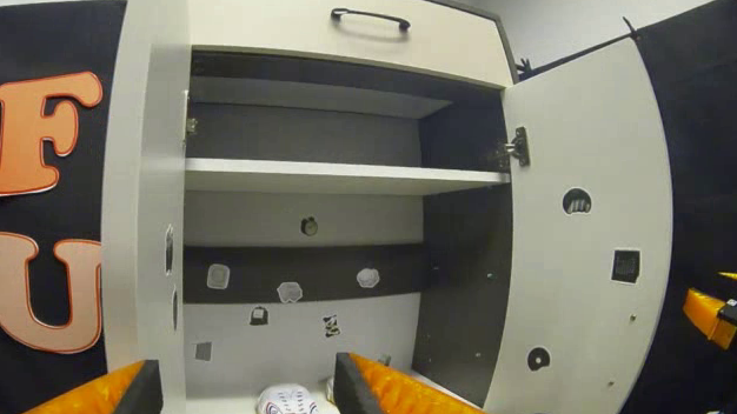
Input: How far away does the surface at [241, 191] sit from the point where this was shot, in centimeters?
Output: 61.6 cm
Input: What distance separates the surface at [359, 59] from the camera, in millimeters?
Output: 479 mm
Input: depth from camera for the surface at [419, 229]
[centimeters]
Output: 80.9 cm
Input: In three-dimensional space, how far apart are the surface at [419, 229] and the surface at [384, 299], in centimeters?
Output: 17.9 cm
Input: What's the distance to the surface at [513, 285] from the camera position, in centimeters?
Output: 58.2 cm
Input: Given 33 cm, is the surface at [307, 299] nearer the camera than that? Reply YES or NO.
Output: NO
